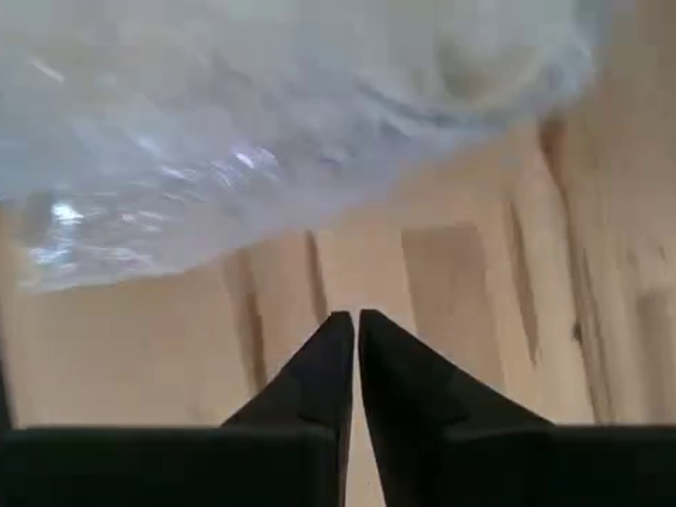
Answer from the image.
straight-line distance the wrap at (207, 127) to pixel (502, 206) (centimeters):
14.0
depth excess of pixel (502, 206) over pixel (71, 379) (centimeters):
5.0
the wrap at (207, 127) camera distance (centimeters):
19.3
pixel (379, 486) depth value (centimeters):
20.1
